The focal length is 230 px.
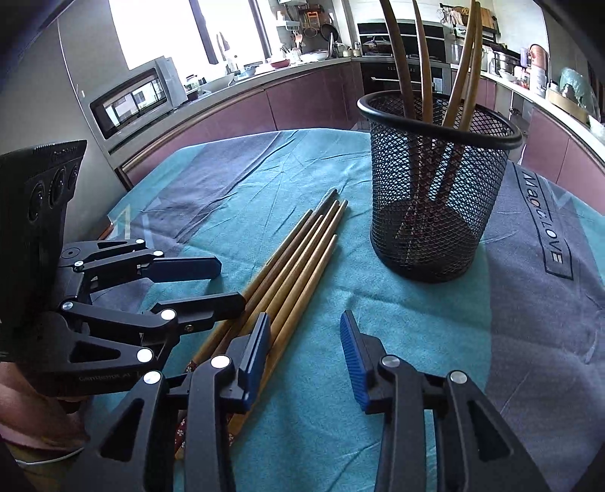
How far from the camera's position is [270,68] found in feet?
4.173

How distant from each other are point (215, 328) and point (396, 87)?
7.760 feet

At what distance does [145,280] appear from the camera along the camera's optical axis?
18.8 centimetres

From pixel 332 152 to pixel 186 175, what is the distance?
0.231m

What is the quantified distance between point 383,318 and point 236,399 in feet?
0.304

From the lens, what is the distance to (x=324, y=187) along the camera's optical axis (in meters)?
0.216

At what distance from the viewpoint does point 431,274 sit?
0.130 m

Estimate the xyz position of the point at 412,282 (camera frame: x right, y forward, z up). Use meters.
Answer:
(0.069, 0.136, -0.012)

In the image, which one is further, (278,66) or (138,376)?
(278,66)

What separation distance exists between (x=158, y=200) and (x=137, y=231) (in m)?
0.067

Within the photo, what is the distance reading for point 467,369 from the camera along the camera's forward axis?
93 millimetres

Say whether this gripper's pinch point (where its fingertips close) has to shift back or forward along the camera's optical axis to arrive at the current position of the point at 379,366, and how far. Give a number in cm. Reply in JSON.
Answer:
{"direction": "back", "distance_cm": 5.3}

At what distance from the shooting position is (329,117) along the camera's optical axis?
1.508 m

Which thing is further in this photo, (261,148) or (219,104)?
(219,104)

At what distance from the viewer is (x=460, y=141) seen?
63 mm

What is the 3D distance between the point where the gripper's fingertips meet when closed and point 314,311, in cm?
1.3

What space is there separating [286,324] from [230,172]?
23.3 cm

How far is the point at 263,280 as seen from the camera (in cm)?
15.5

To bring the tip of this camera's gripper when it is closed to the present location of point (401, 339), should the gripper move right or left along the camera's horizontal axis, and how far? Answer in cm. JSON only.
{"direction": "right", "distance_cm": 5.3}

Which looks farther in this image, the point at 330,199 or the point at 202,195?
the point at 202,195

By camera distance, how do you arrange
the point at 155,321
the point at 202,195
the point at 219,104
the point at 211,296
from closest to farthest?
the point at 155,321, the point at 211,296, the point at 202,195, the point at 219,104

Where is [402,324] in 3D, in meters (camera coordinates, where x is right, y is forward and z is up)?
(0.056, 0.121, -0.035)

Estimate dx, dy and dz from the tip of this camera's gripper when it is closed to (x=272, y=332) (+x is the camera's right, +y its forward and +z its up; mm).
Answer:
(-20, 0, -4)

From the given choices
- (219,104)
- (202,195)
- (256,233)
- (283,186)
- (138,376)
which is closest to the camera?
(138,376)

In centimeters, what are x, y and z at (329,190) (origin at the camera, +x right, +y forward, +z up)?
(2.4, 20.7, 6.6)

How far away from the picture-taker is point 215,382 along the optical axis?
0.217 feet

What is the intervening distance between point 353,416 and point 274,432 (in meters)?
0.041
